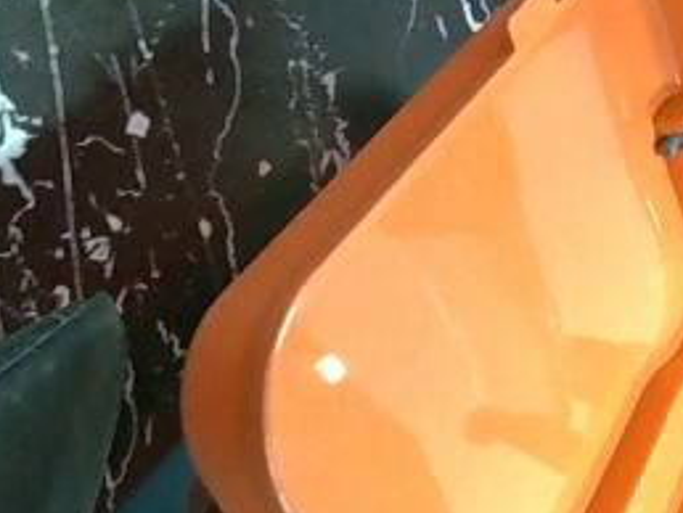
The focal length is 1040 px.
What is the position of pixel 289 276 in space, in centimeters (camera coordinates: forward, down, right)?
(16.1, 0.3, -0.8)

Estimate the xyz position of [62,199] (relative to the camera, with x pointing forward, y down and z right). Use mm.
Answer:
(231, -13, -60)

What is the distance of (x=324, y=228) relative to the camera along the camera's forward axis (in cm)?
17.1

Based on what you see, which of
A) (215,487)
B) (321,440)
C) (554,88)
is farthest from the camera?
(554,88)

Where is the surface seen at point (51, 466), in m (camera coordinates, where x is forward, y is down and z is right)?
(0.128, 0.025, -0.034)

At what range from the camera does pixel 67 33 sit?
0.737ft

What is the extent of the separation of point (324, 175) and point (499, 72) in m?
0.120

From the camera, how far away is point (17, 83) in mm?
216

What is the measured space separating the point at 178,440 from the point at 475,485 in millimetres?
84

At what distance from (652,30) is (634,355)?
9.6 centimetres

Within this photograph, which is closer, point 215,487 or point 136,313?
point 215,487

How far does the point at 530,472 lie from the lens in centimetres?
24.7

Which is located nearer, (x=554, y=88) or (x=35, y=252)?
(x=35, y=252)

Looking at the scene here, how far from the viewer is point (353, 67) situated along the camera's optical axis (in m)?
0.313

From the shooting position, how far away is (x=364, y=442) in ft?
0.643

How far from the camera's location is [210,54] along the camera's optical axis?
0.859 feet

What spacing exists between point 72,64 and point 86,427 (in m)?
0.110

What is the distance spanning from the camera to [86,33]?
0.229 metres

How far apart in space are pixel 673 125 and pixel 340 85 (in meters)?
0.100

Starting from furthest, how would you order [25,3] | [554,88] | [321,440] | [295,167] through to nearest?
[295,167] > [554,88] > [25,3] > [321,440]

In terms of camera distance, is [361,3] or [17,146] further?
[361,3]

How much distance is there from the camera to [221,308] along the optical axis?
0.164 meters

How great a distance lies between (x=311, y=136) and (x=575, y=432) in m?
0.112
